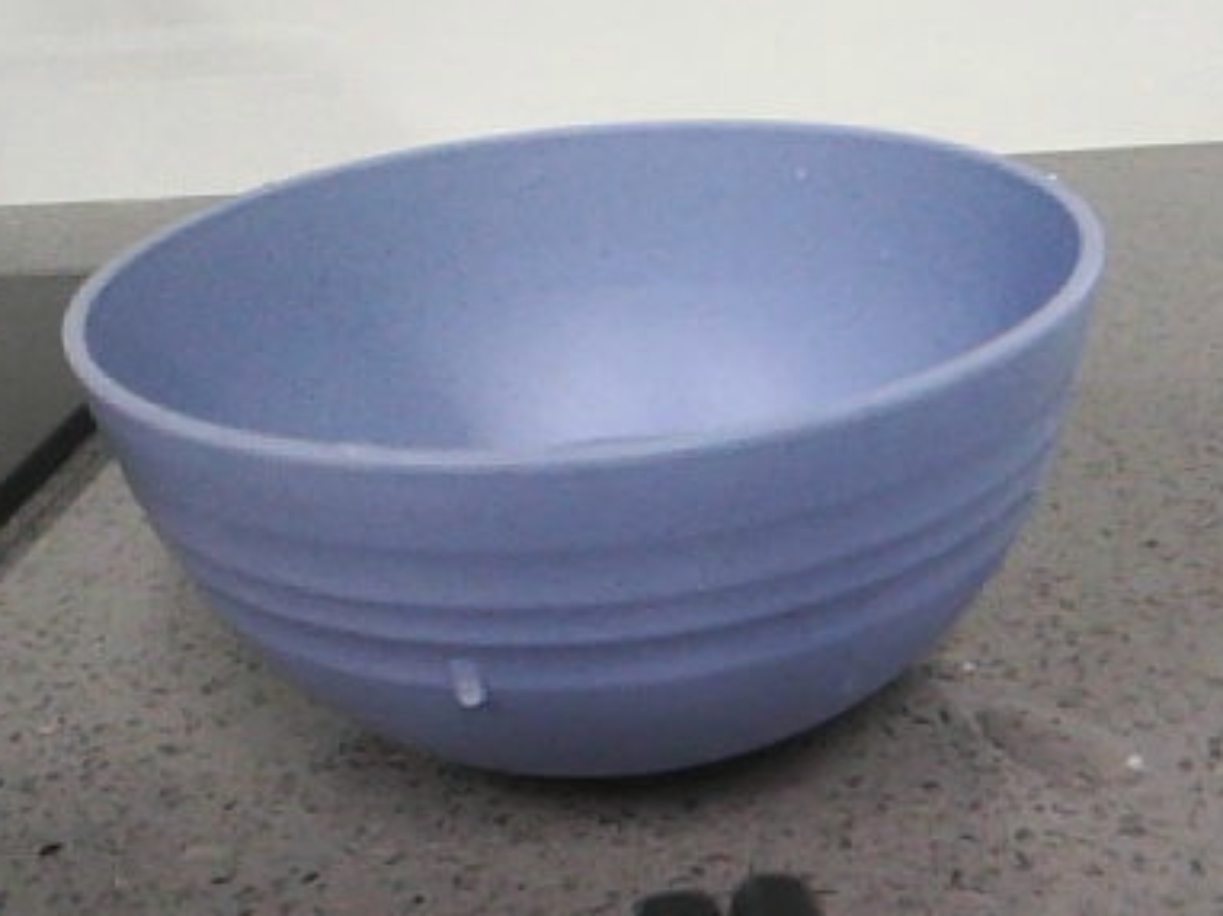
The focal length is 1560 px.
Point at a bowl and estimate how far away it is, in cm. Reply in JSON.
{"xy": [654, 401], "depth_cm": 31.0}
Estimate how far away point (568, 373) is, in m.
0.31
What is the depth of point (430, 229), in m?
0.30
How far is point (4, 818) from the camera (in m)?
0.24
